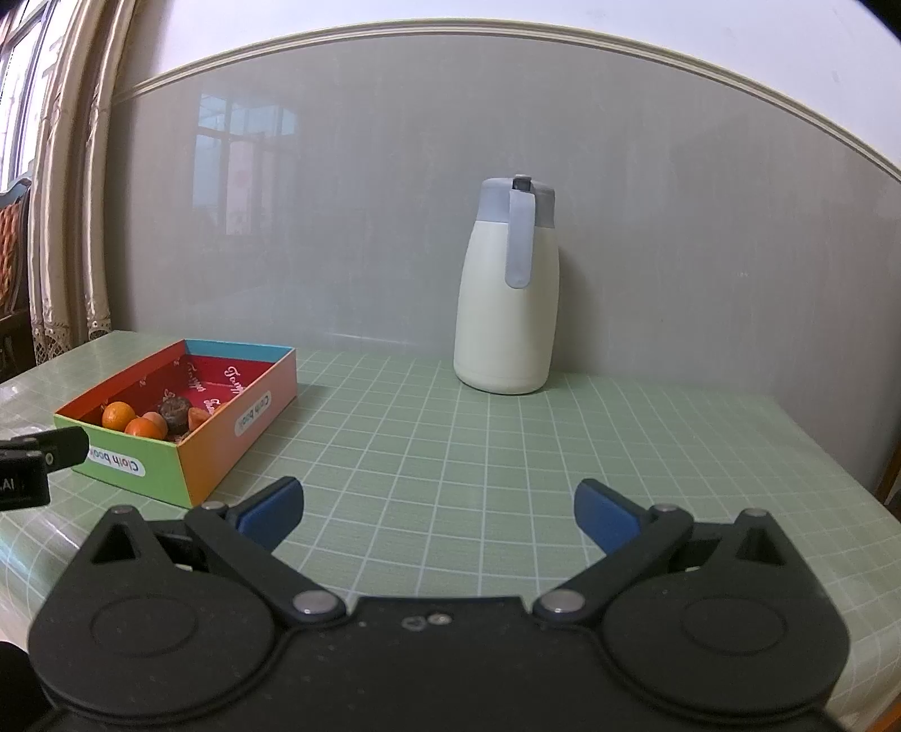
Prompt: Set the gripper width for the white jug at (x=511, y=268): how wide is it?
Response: 4.8 in

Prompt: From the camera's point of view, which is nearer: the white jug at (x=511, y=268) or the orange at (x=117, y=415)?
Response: the orange

